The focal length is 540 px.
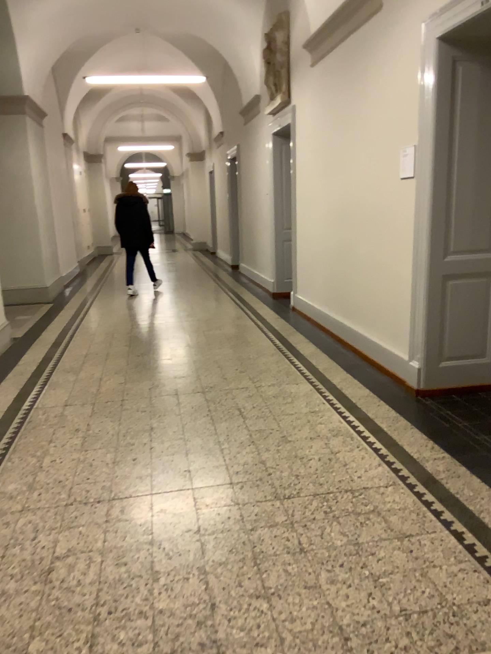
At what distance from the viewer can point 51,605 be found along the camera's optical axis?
75.7 inches

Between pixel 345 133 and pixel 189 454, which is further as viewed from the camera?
pixel 345 133

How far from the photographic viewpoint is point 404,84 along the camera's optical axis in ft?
12.1

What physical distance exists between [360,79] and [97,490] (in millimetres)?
3727

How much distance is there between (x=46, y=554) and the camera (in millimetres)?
2211

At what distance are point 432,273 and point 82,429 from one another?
2.54m

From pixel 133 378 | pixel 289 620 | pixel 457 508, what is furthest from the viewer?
pixel 133 378

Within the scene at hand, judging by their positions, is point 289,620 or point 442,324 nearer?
point 289,620

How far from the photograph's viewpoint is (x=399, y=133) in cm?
380

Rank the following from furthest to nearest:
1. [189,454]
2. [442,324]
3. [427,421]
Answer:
[442,324]
[427,421]
[189,454]

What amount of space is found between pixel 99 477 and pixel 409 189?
2.67 meters

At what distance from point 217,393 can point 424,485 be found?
178 cm

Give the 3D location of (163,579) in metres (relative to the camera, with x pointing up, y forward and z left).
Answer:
(-0.98, 2.03, 0.30)

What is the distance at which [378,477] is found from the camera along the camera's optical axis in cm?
272

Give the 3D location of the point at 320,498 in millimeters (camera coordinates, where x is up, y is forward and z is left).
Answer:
(-845, 2559, -356)

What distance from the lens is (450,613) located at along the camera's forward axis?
5.93ft

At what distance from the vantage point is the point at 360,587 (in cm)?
195

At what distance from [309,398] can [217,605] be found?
6.88 ft

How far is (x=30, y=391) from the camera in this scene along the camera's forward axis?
4242 mm

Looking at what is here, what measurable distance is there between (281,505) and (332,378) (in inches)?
75.8

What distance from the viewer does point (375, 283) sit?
4473 mm

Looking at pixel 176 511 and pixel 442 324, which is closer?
pixel 176 511

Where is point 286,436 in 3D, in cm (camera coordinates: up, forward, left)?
(-70, 324, -25)
